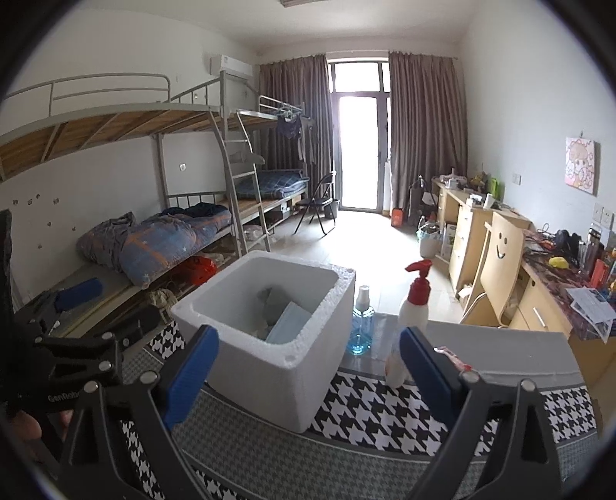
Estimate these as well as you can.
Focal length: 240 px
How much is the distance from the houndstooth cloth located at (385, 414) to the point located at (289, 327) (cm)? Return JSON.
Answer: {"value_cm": 18.4}
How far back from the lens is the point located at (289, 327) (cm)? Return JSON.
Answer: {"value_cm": 29.7}
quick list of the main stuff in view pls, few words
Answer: foam box, two bottles, bunk beds, desks, chairs, curtains
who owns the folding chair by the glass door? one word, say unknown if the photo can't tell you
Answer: Unknown
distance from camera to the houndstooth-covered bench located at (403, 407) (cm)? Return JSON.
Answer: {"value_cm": 26.9}
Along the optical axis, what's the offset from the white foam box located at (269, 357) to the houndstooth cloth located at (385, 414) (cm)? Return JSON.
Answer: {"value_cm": 8.2}
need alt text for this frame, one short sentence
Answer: A gripper's view of a dorm room with a white foam box and bottles on a patterned tablecloth.
